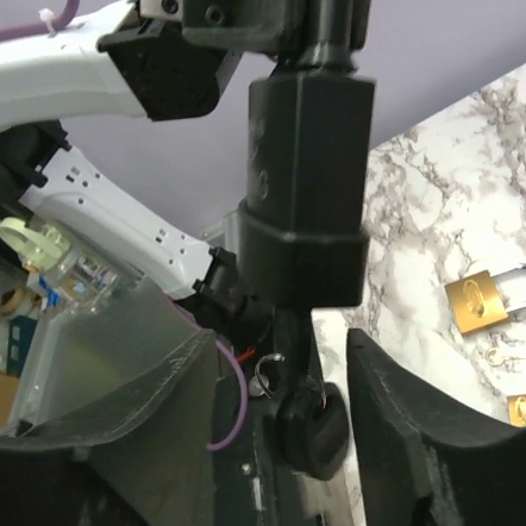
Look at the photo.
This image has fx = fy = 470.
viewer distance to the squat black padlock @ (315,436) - 14.0 cm
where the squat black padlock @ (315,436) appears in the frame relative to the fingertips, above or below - below
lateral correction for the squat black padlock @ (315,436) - 1.1 cm to the right
